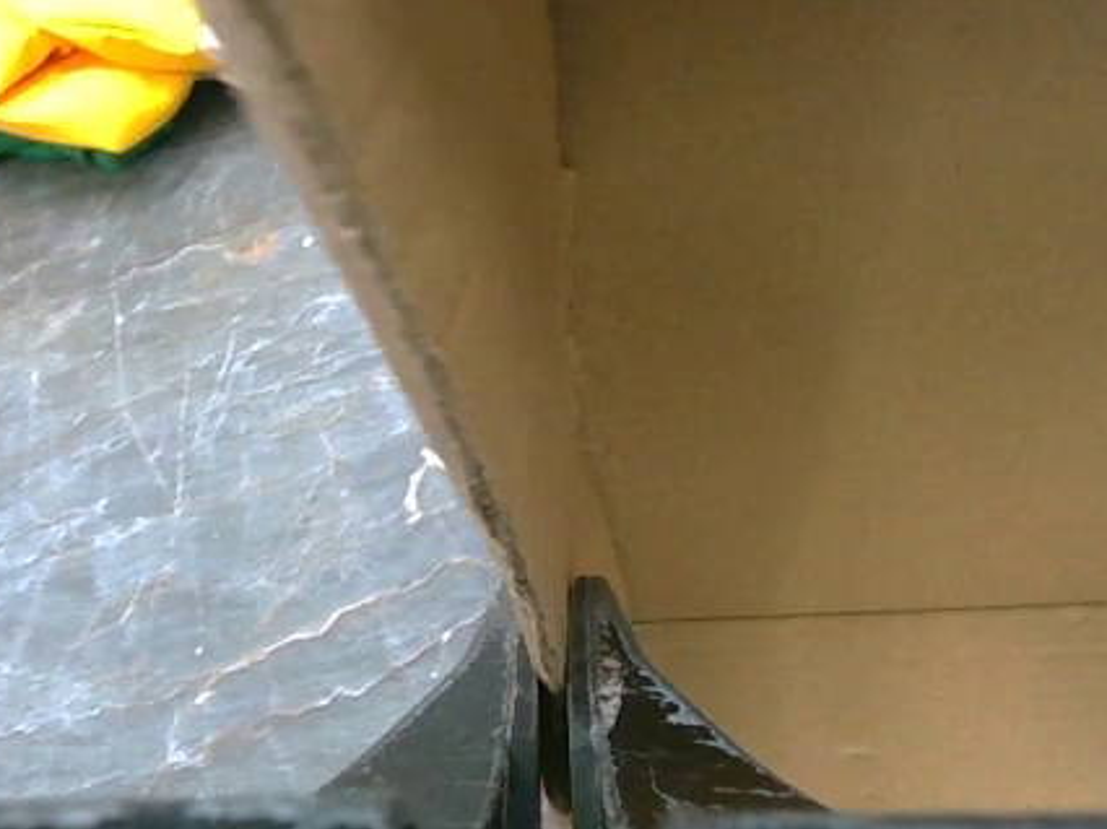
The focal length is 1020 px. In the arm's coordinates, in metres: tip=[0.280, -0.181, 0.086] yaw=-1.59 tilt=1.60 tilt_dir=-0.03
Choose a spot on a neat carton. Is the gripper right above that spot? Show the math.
Neat carton: at (856, 242)
Going straight down, the gripper lands at: (628, 810)
Gap right in the picture ≈ 0.049 m
Gap up in the picture ≈ 0.029 m
Picture right, in the arm's axes = (cos(yaw), sin(yaw)) = (cos(-1.59), sin(-1.59)) = (-0.019, -1.000)
Picture up, in the arm's axes = (-sin(yaw), cos(yaw)) = (1.000, -0.019)
Move = gap right × picture right + gap up × picture up = 0.049 × (-0.019, -1.000) + 0.029 × (1.000, -0.019) = (0.028, -0.050) m
Target = tip + move = (0.280, -0.181) + (0.028, -0.050) = (0.308, -0.231) m
Distance to move = √(0.028² + (-0.050)²) = 0.057 m
Lined up (within 0.02 m)? 0.057 ≥ 0.02, so no
